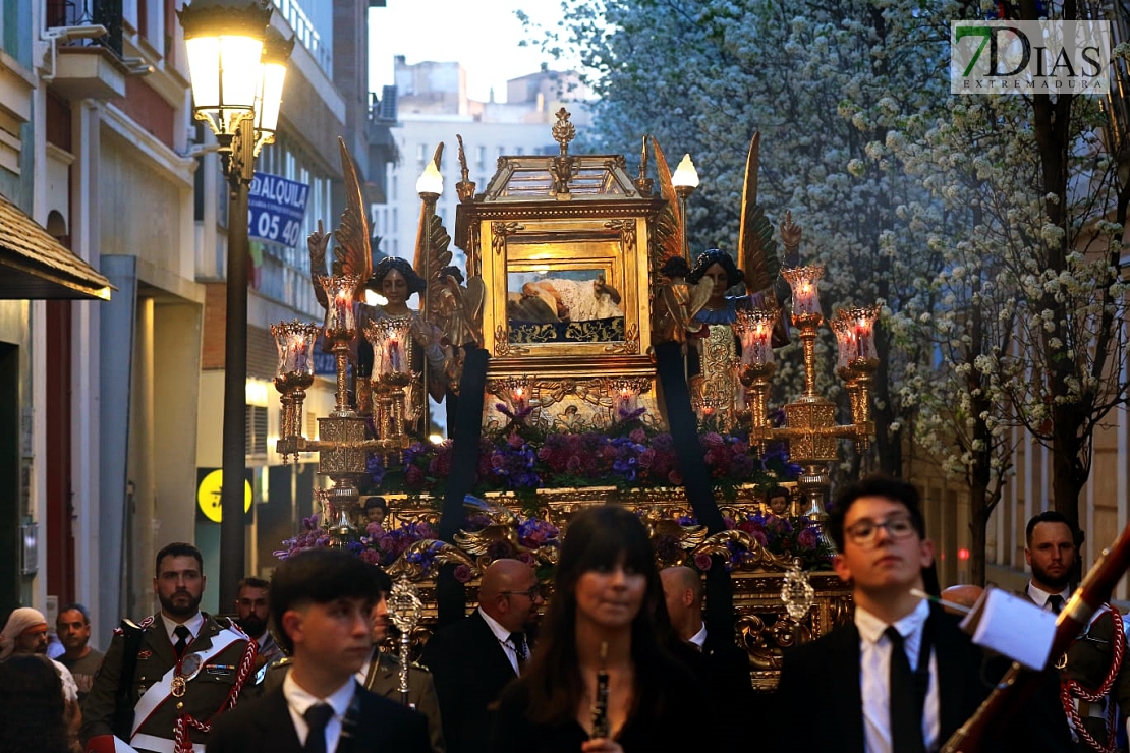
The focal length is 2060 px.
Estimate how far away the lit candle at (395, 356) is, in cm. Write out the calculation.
Endpoints: (393, 340), (394, 373)
Real size ≈ 19.6 cm
Apparent size = sqrt((394 - 393)^2 + (373 - 340)^2) = 33 px
Depth = focal length * real size / apparent size = 2060 * 19.6 / 33 = 1223.5 cm
